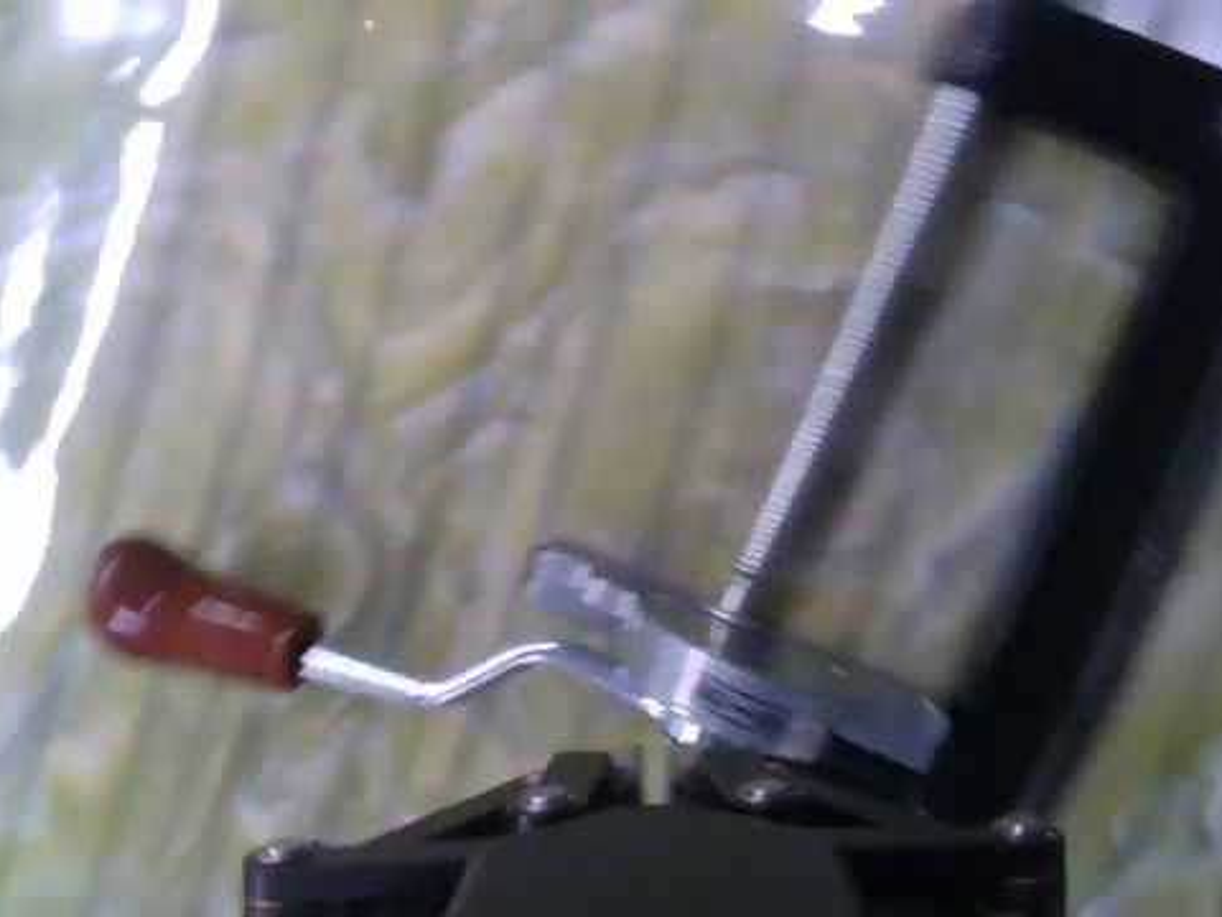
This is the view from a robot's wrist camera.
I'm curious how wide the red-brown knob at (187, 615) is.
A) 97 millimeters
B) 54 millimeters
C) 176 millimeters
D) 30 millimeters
D
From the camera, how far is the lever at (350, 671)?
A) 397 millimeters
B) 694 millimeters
A
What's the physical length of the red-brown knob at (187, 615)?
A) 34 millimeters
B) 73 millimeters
B
